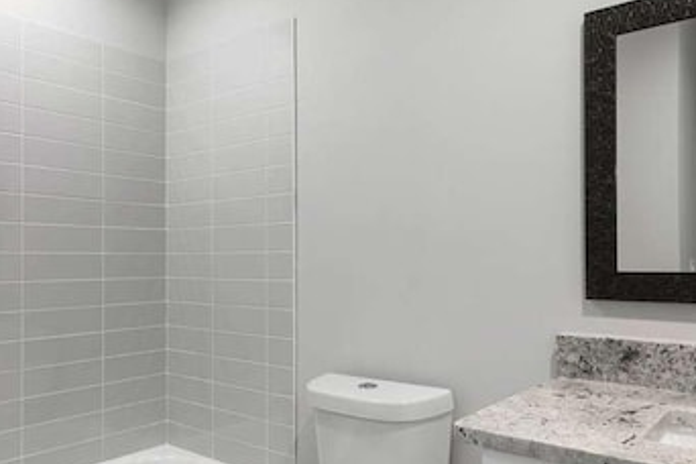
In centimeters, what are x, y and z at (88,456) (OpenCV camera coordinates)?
(-101, 88, 227)

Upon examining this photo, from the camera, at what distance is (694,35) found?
1.44 meters

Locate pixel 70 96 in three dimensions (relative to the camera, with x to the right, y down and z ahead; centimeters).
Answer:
(-105, -51, 228)

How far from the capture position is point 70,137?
2276 millimetres

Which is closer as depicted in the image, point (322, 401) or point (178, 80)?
point (322, 401)

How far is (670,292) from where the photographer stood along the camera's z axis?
4.70ft

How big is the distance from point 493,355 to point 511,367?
0.06 m

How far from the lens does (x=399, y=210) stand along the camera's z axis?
1897 mm

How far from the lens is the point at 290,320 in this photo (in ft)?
7.02

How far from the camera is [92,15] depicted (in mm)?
2382

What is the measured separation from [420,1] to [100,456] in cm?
202

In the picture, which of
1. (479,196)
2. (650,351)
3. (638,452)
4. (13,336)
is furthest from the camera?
(13,336)

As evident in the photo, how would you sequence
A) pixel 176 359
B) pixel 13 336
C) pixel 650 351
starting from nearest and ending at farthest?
pixel 650 351 → pixel 13 336 → pixel 176 359

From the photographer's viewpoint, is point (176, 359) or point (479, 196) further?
point (176, 359)

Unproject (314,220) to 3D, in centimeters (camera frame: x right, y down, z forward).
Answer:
(-12, -3, 211)

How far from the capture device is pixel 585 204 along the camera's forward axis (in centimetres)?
155

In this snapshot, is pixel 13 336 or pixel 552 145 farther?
pixel 13 336

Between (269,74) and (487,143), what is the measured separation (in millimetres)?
909

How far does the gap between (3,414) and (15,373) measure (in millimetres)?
143

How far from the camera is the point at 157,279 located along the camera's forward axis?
2550 mm

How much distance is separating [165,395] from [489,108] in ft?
5.80

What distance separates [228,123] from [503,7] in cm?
111

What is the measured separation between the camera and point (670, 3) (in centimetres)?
147
